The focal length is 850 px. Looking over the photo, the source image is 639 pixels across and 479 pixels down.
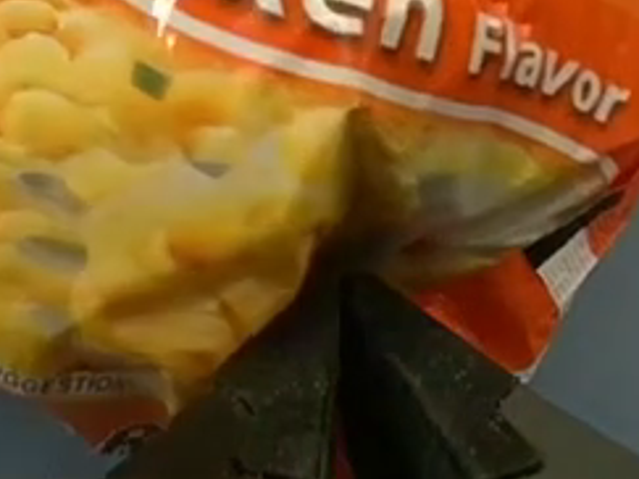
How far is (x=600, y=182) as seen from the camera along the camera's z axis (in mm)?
94

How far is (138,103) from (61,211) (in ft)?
0.04

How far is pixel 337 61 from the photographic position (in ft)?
0.26

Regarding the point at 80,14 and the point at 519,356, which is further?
the point at 519,356

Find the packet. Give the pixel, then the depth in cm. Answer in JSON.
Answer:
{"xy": [177, 25], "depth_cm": 7.6}

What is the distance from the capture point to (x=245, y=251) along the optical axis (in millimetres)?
81

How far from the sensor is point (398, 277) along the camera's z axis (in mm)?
101

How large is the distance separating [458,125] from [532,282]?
0.03 meters

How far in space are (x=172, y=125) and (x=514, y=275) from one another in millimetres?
48

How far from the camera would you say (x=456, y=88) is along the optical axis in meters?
0.08

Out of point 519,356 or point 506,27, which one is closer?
point 506,27

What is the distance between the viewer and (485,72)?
8.3 cm

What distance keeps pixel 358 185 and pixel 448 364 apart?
0.76 inches

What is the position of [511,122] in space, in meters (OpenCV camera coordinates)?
(0.019, -0.012, 0.087)

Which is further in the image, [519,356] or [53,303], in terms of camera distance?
[519,356]

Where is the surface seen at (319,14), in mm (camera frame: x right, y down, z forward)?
(0, -21, 78)

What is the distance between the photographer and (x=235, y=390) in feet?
0.24

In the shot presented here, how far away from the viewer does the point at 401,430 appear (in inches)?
3.08
